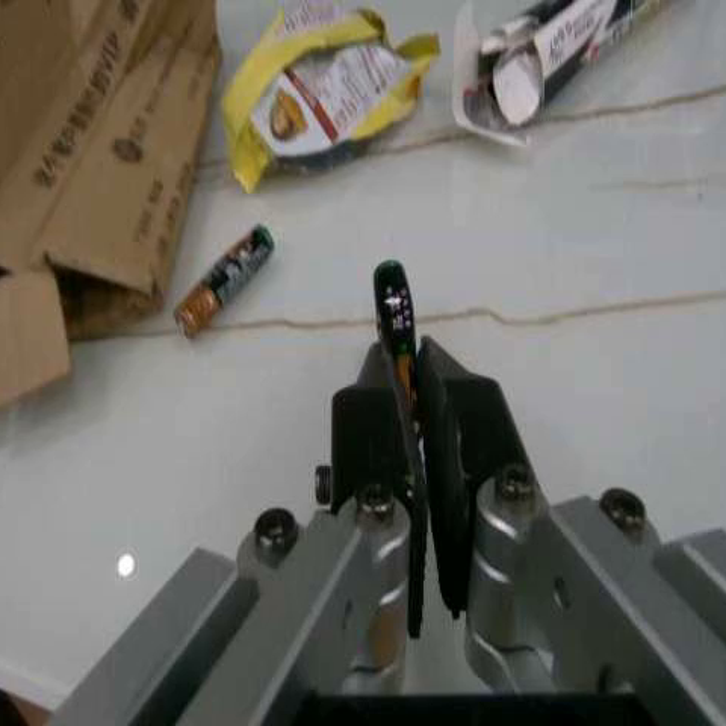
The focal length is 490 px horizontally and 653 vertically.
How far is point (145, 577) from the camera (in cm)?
12.2
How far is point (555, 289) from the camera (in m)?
0.157
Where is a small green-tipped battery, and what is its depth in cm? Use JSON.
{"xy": [395, 319], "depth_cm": 13.8}
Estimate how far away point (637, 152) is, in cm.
19.2
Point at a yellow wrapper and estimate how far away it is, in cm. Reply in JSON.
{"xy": [319, 82], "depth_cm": 20.8}
